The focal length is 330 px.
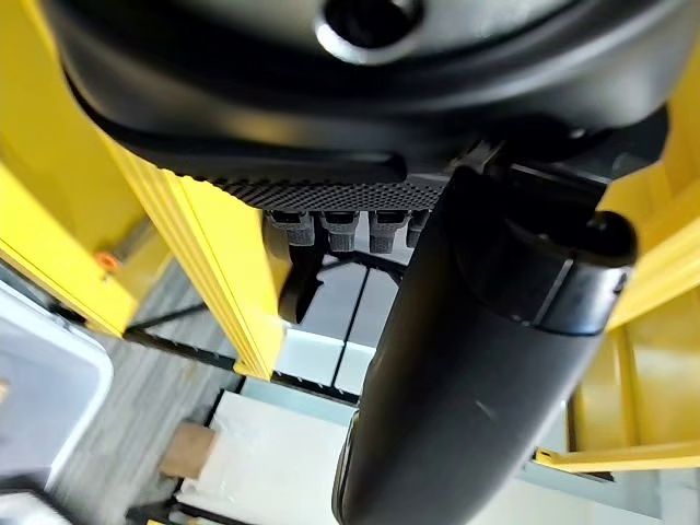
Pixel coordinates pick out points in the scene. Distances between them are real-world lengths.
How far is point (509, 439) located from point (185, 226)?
307 mm

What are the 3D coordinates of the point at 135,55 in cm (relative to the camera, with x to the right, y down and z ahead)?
(-3.3, -3.2, 4.7)

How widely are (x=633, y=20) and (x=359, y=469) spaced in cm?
9.3

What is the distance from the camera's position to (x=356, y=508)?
8.7 centimetres

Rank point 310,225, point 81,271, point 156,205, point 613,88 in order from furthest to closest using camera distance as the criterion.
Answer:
1. point 81,271
2. point 156,205
3. point 310,225
4. point 613,88

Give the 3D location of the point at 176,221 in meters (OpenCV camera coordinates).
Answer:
(-0.165, -0.051, 0.294)

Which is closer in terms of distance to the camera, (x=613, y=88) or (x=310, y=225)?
(x=613, y=88)

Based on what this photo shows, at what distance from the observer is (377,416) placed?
2.90 inches

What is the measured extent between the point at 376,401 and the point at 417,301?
0.086 feet

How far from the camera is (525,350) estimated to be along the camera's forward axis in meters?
0.06

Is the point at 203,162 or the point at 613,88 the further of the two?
the point at 203,162

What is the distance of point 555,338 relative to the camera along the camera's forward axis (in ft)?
0.18

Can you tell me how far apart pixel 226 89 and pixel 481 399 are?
0.07m

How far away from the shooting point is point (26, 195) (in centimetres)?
50.5

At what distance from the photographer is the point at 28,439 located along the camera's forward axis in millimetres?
374

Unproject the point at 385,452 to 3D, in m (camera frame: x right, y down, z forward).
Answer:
(0.005, 0.038, 0.074)

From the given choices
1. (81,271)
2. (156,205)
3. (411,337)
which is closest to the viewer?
(411,337)

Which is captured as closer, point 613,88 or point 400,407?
point 613,88

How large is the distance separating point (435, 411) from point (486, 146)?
0.163ft

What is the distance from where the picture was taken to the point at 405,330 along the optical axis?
67 millimetres

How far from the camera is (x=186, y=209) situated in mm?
279

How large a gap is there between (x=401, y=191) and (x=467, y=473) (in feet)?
0.21

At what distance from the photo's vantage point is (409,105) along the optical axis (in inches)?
2.03
